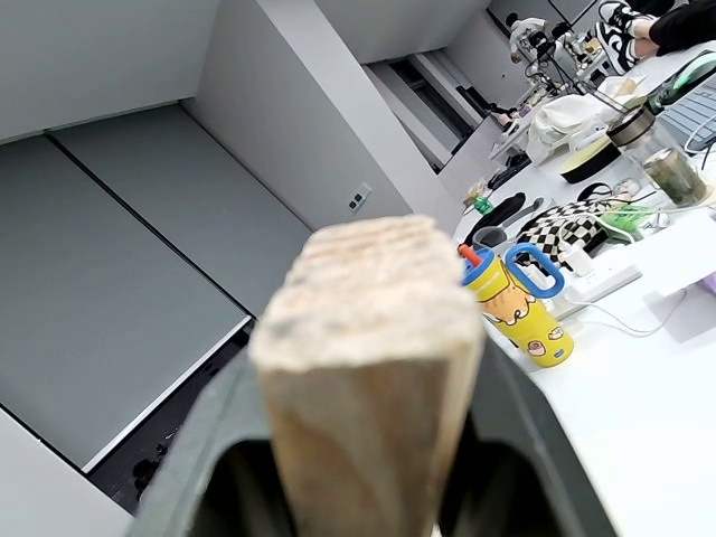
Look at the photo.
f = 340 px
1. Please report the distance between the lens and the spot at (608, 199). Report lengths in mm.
Maybe 699 mm.
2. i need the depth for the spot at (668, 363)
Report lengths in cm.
40.3 cm, roughly.
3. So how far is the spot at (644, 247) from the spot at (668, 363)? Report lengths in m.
Somewhere around 0.149 m.
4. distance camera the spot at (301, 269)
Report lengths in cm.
It's roughly 7.1 cm from the lens.
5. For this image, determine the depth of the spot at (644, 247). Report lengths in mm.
I'd estimate 449 mm.
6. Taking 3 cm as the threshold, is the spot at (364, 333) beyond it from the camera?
yes
